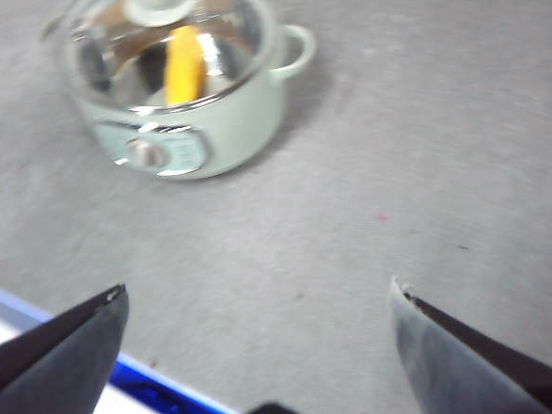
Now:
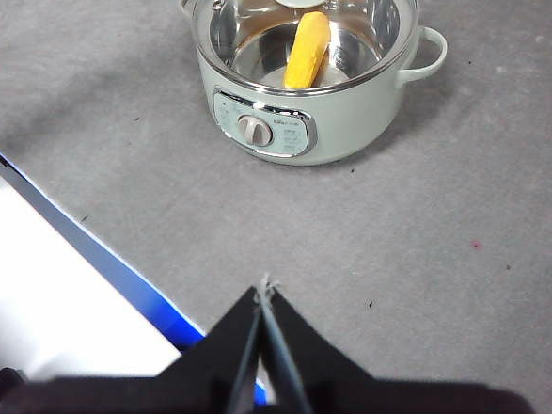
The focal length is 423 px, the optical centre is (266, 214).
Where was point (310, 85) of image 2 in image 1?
[196, 97]
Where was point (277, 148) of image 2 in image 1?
[175, 165]
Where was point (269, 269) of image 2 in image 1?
[195, 287]
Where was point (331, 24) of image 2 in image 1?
[201, 36]
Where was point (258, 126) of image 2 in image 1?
[147, 149]
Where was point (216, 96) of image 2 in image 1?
[98, 127]
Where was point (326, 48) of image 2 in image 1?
[201, 59]
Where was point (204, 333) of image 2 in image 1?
[141, 369]
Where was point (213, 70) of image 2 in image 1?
[89, 101]
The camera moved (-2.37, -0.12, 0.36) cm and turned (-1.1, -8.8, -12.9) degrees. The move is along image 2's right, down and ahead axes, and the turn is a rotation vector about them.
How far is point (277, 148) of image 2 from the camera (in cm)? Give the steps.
In image 1: (175, 165)
Lens distortion: small
Without the rotation = (175, 165) rotated by (1.1, 8.8, 12.9) degrees = (254, 146)
Shift in x = 254 - 277 = -23 px
Pixels from centre = 254 - 266 = -12 px
Depth = (focal length * move right - pixels from centre * move ahead) / shift = (423 * (-2.37) - (-12) * 0.36) / (-23) = (-1002.51 - (-4.32)) / (-23) = -998.19 / (-23) = 43.4 cm
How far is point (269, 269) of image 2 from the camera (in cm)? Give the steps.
In image 1: (195, 287)
Lens distortion: small
Without the rotation = (195, 287) rotated by (1.1, 8.8, 12.9) degrees = (247, 267)
Shift in x = 247 - 269 = -22 px
Pixels from centre = 247 - 266 = -19 px
Depth = (focal length * move right - pixels from centre * move ahead) / shift = (423 * (-2.37) - (-19) * 0.36) / (-22) = (-1002.51 - (-6.84)) / (-22) = -995.67 / (-22) = 45.3 cm
